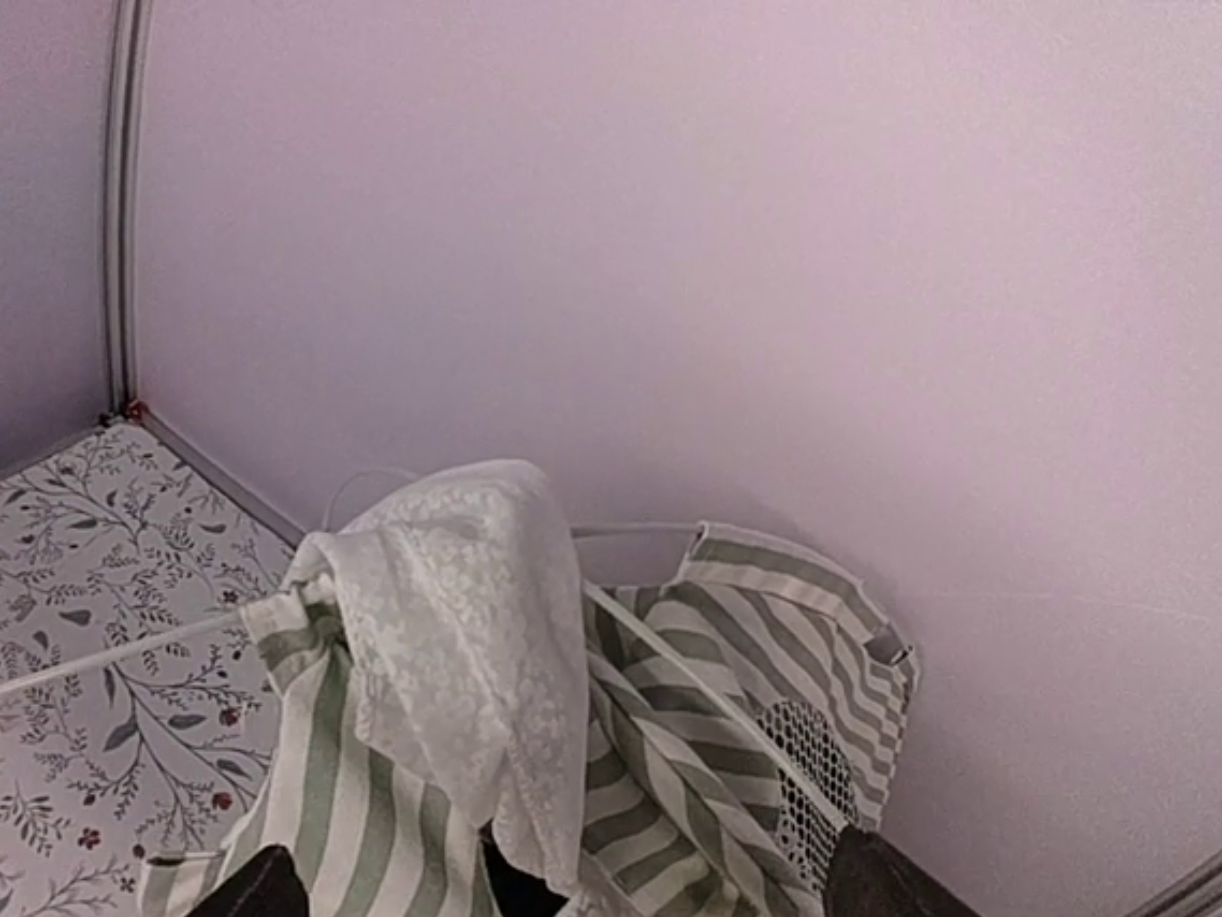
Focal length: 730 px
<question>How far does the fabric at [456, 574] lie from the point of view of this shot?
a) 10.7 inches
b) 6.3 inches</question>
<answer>b)</answer>
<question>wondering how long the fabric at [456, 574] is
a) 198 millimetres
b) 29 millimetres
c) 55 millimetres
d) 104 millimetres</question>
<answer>d)</answer>
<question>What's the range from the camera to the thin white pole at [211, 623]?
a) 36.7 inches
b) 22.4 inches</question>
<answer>b)</answer>
